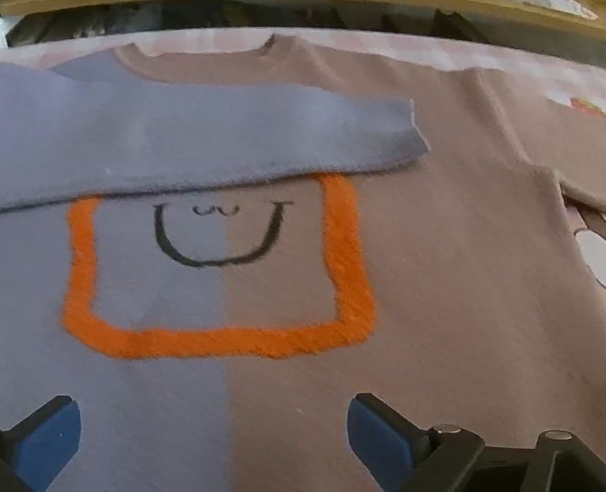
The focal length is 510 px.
Question: What's the z-distance of the surface at (158, 182) from the camera? Report lengths in millimetres. No need to be exact. Just the number.
Answer: 251

Question: How far does the surface at (253, 221) lie from the point of view of this shot? Report lengths in millimetres. No need to be exact. Just the number.
Answer: 240

Question: Could you estimate how far the surface at (224, 482) is from the camera? Report lengths in millimetres. No need to be exact. Just the number.
Answer: 157

Question: Quick one: the surface at (165, 208) or the surface at (591, 4), which is farther out from the camera?
Answer: surface at (591, 4)

Question: What's the distance to the surface at (176, 468) from the camera position? Report lengths in millimetres. No need to be exact. Just the number.
Answer: 158

Question: distance camera the surface at (87, 288)
Report lengths in millimetres. No need to be exact. Just the number.
Answer: 206

